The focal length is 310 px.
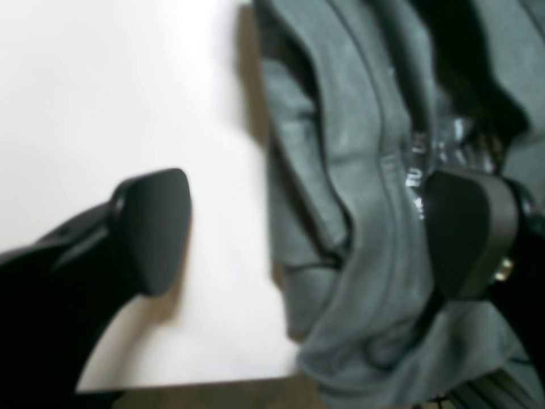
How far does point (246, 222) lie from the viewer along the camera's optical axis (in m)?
0.13

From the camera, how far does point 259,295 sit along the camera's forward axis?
137 millimetres

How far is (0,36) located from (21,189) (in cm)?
5.9

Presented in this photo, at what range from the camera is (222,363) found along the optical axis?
13.9cm

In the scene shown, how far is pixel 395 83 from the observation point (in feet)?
0.33

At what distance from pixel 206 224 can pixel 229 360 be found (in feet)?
0.20

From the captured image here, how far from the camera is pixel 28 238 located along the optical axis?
13.5cm

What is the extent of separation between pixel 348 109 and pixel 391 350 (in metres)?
0.09

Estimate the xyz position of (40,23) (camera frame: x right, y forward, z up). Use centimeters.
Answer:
(-8.9, 12.9, 7.0)

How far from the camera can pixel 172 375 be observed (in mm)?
139

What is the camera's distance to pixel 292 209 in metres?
0.11

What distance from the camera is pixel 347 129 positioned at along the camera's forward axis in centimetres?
9.4

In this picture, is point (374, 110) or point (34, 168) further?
point (34, 168)

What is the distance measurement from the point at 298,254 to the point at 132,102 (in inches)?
3.55

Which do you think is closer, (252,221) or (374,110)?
(374,110)

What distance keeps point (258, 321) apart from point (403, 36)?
124 millimetres

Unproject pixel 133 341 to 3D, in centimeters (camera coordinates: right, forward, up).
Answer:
(-5.8, 13.7, -5.8)

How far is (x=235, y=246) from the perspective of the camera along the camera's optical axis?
135 millimetres

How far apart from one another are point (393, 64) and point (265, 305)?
0.11 metres

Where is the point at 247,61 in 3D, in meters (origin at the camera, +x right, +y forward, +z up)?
(-0.010, 0.129, 0.059)

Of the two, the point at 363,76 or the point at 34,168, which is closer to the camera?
the point at 363,76
